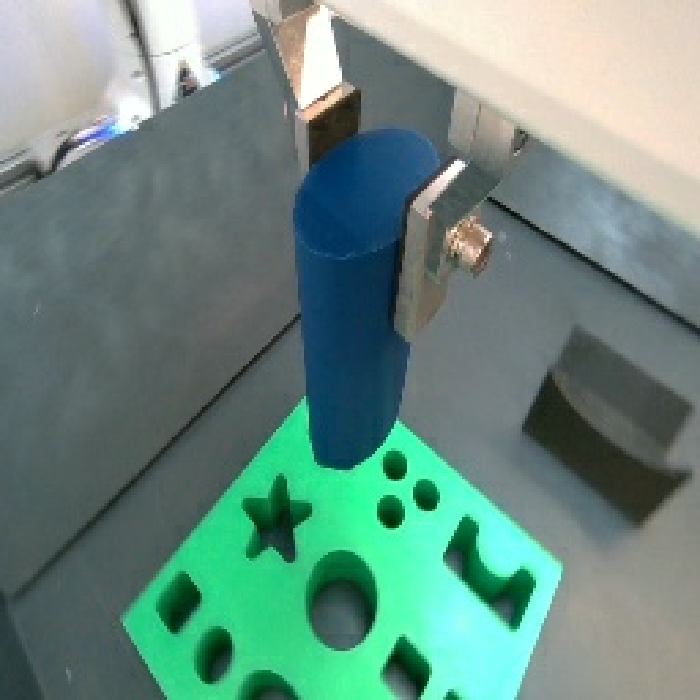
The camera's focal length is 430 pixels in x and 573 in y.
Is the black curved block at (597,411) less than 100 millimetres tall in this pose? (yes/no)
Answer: Yes.
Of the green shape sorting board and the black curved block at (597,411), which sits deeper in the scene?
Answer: The black curved block is further.
